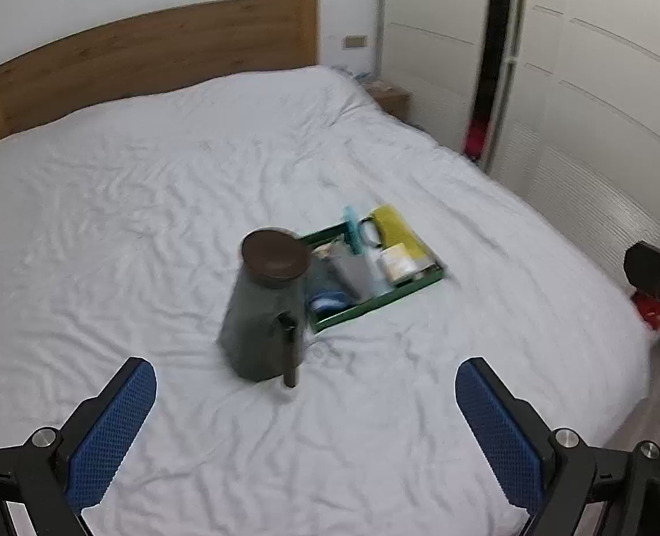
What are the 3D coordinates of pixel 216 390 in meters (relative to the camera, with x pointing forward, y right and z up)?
(0.443, -0.151, -0.165)

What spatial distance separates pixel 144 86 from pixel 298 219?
3.599 feet

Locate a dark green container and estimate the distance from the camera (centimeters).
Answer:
(262, 315), 39.8 centimeters

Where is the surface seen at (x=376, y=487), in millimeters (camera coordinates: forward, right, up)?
(377, 62, -268)

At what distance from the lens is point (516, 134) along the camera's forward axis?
1134 mm

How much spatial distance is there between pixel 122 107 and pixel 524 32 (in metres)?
1.44

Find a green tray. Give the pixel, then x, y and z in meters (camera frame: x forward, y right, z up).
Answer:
(372, 301), at (0.569, 0.068, -0.054)

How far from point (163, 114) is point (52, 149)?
1.279ft

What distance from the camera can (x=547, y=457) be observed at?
0.207 feet

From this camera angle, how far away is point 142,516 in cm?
30.2

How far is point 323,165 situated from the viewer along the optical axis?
888 millimetres

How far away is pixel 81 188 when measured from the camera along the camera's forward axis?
29.05 inches

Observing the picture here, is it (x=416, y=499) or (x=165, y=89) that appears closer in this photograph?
(x=416, y=499)

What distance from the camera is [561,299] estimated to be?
2.009ft

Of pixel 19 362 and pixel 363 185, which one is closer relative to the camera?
pixel 19 362

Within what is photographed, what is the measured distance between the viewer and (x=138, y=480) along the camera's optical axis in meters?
0.33

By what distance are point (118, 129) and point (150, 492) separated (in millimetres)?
1023

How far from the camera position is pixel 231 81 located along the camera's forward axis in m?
1.15

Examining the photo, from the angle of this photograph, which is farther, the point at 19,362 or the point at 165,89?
the point at 165,89

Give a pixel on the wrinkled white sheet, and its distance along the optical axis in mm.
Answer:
(162, 193), 744 mm
